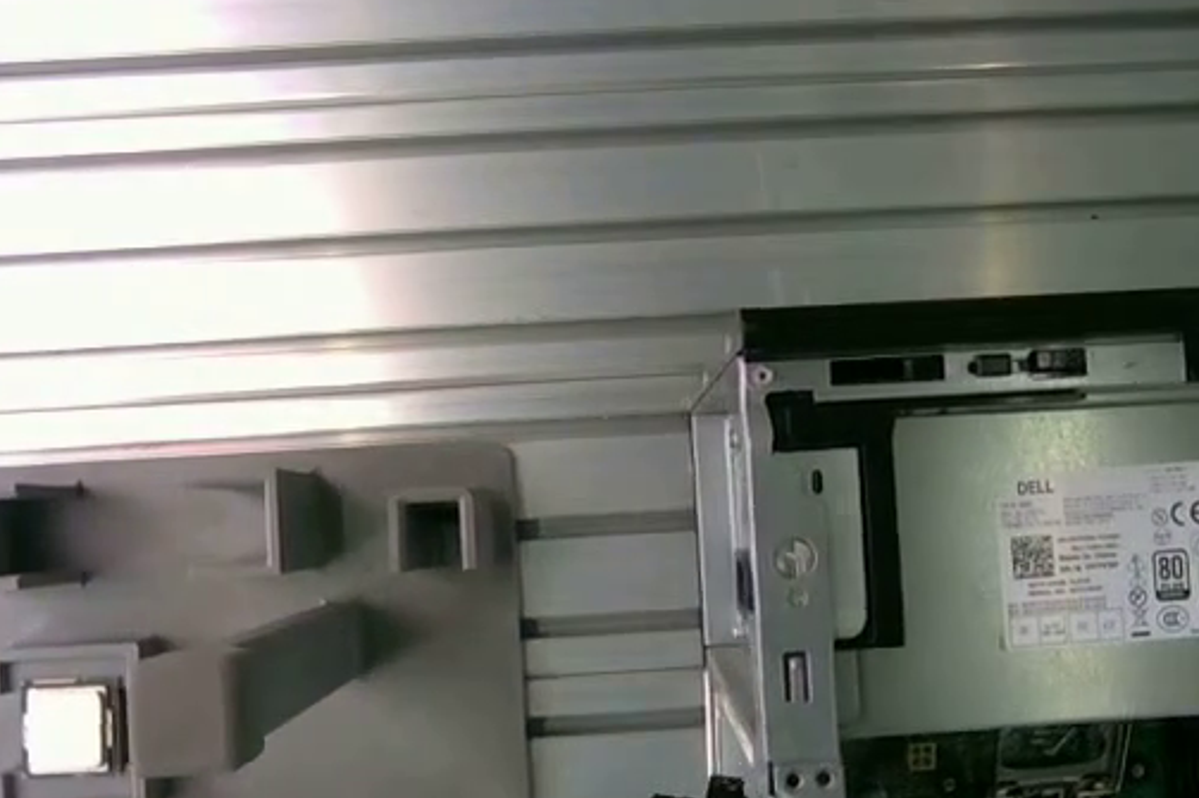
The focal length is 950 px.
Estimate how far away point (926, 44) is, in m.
0.393
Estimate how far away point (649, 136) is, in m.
0.389
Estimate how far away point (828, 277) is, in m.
0.389
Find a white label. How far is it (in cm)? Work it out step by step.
Position in the image: (1126, 553)
Edge pixels: (1149, 467), (1161, 638)
Apparent span = sqrt((1161 - 1149)^2 + (638 - 467)^2) = 171 px
Actual span ≈ 4.2 cm
Distance = focal length * actual span / apparent span = 950 * 4.2 / 171 = 23.3 cm
